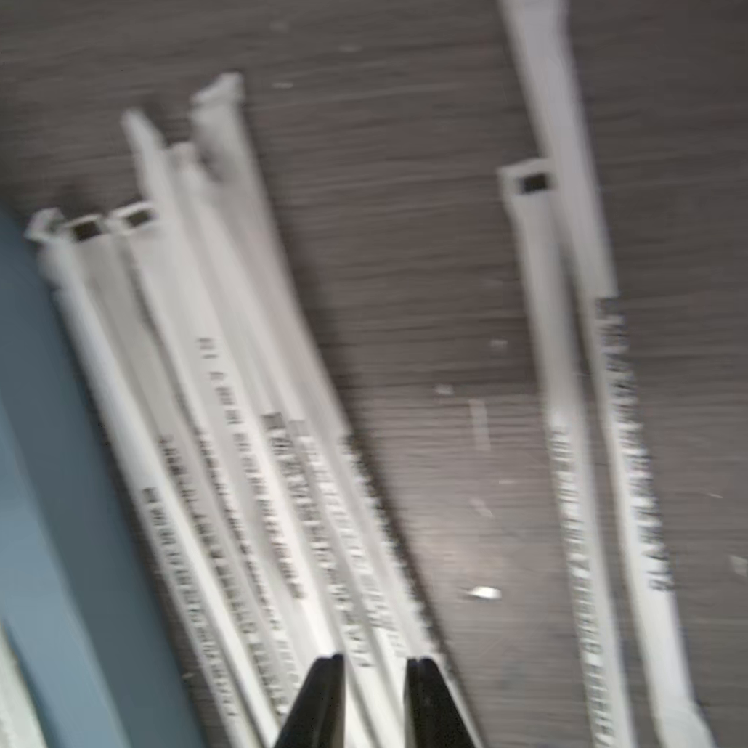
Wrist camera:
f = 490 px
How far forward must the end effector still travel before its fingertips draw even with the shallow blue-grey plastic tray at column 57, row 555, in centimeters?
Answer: 4.5cm
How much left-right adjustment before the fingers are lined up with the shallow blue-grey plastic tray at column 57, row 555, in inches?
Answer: left 3.8in
